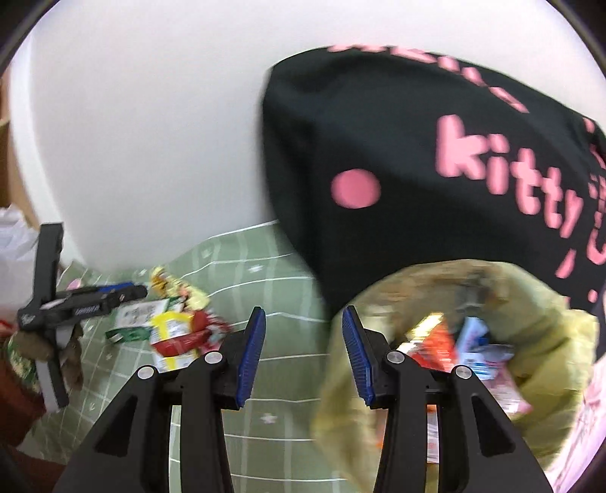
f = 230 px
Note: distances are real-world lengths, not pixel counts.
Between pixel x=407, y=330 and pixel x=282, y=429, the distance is 16 cm.
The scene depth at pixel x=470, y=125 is 16 cm.
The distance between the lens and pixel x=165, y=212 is 33 cm.
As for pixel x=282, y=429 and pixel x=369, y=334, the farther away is pixel x=282, y=429.
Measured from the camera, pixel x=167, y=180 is 30 cm away.
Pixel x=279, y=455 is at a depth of 17 cm.
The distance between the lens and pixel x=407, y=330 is 17 cm.
